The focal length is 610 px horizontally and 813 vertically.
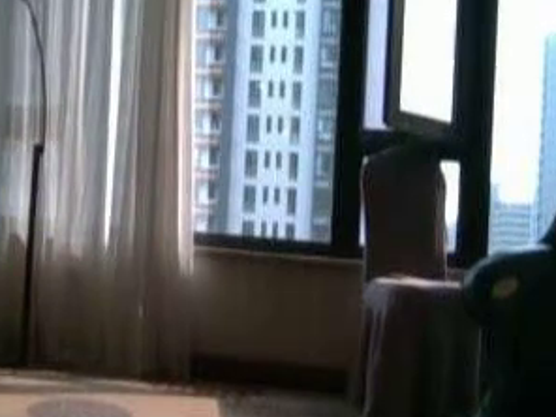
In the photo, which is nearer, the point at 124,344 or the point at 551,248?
the point at 551,248

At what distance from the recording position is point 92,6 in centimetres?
294.6

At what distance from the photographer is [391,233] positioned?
284.0cm

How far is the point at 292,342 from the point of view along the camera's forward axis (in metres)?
2.883

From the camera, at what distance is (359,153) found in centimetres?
307.1

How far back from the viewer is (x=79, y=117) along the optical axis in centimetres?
290.0

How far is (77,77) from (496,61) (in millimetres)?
2011

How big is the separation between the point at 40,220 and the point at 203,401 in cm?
111.9

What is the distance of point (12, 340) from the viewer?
2.767 metres

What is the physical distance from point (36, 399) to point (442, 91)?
6.983 ft

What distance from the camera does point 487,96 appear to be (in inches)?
121.19

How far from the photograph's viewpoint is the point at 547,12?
10.242ft

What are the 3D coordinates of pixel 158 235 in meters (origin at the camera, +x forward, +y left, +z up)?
(2.832, 0.570, -0.096)

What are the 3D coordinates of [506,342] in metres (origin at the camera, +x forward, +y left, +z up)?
(2.074, -0.719, -0.327)

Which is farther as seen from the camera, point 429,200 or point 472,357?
point 429,200

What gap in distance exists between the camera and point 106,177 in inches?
112.75

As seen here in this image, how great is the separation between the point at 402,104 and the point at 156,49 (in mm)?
1176

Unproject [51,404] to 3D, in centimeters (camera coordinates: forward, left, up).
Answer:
(205.4, 80.6, -52.2)

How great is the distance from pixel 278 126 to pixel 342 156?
1.090 ft

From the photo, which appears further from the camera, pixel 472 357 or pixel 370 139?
pixel 370 139

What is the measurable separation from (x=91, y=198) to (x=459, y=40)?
1.846m
